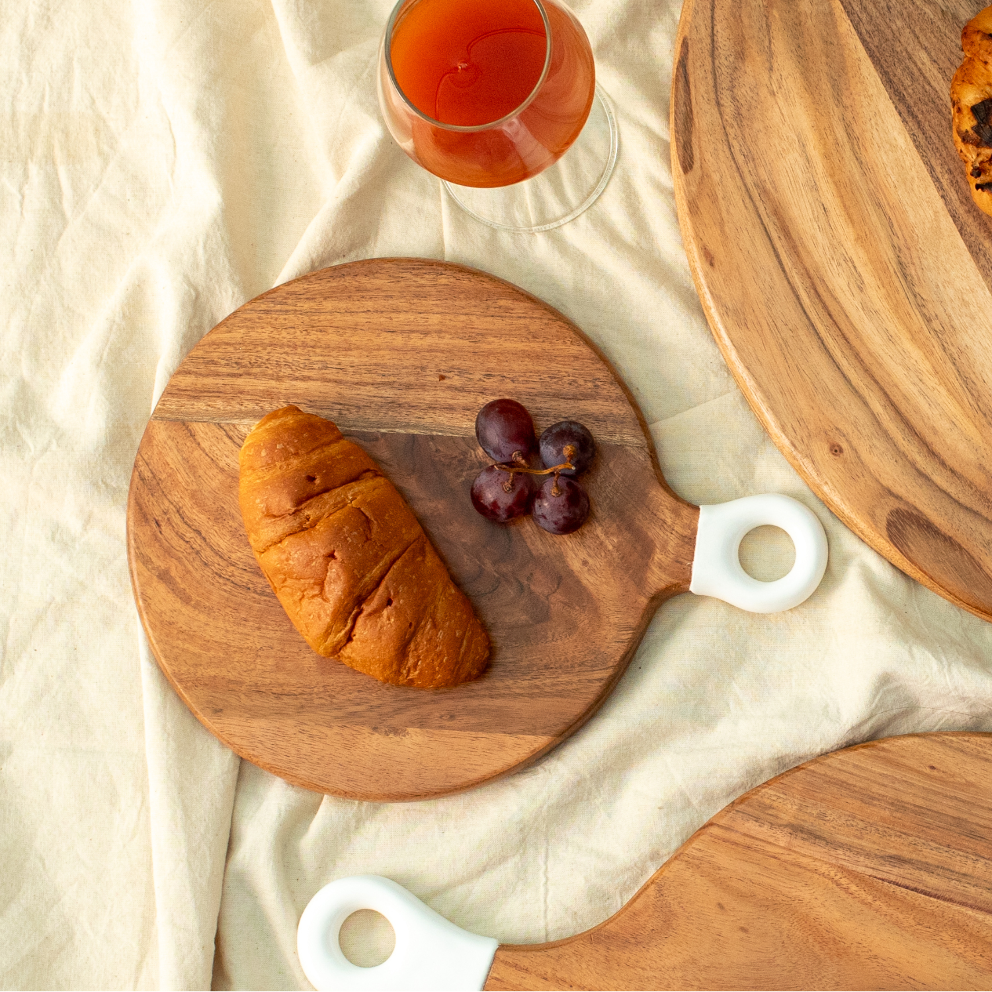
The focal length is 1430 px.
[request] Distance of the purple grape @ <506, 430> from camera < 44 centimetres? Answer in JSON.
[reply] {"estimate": false}
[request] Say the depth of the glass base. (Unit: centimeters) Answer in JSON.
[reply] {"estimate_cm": 62.0}
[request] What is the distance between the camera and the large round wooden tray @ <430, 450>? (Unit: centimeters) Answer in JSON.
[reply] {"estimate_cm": 58.7}
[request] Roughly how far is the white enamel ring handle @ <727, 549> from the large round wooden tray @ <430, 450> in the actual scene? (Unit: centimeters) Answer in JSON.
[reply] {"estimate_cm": 12.7}
